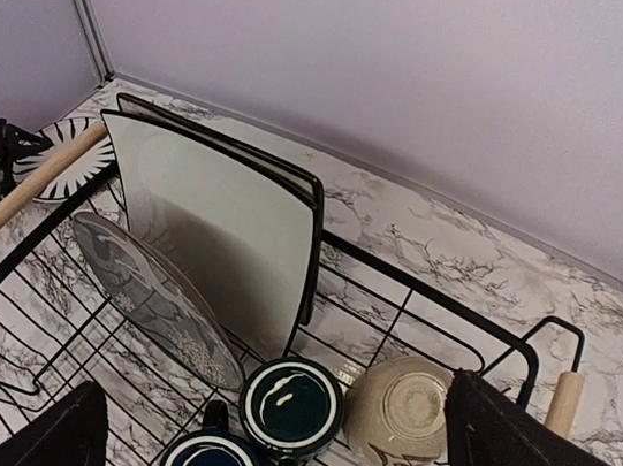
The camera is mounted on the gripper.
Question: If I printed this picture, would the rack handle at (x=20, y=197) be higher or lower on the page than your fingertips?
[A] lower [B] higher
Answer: B

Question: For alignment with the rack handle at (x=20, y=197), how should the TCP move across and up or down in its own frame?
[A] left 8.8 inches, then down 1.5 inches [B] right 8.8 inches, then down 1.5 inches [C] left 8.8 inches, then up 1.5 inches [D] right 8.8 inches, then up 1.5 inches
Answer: A

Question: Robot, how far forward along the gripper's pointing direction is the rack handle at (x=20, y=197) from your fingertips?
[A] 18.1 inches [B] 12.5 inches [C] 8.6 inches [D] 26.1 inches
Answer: C

